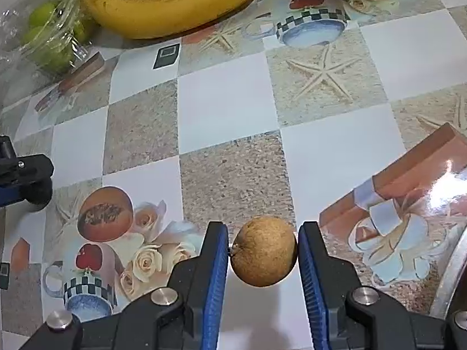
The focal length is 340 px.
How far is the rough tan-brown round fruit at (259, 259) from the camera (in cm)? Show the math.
Real span: about 2.6 cm
Opposite edges: (248, 283), (280, 219)
Span in pixels = sqrt((280 - 248)^2 + (283 - 219)^2) = 72 px
Distance from the camera = focal length * real span / span in pixels = 340 * 2.6 / 72 = 12.3 cm
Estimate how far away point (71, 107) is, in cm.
27.6
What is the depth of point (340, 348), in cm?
6.7
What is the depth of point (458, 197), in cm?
15.4
